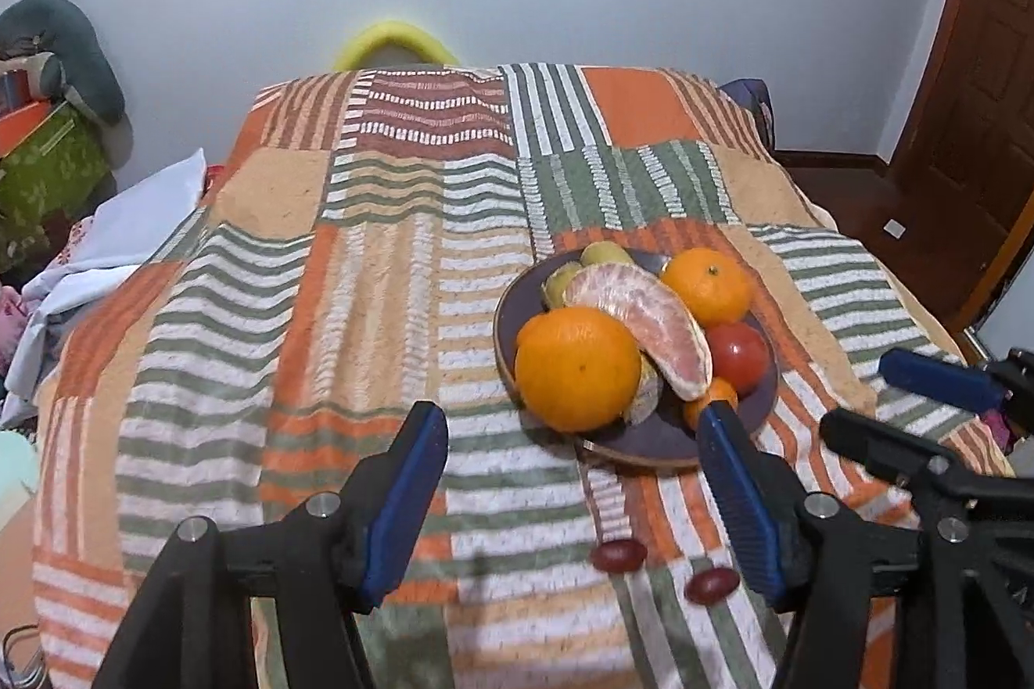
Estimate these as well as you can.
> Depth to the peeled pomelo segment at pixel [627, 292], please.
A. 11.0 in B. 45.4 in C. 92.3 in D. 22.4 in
A.
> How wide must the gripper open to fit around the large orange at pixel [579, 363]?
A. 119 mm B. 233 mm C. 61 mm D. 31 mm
C.
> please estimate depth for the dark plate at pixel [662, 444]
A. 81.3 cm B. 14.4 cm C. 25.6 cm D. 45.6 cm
C.
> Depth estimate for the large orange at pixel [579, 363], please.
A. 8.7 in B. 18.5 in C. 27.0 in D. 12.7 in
A.
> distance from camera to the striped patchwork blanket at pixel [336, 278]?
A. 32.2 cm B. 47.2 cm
A.
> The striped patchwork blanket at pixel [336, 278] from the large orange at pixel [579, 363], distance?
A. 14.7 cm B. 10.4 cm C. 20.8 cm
C.
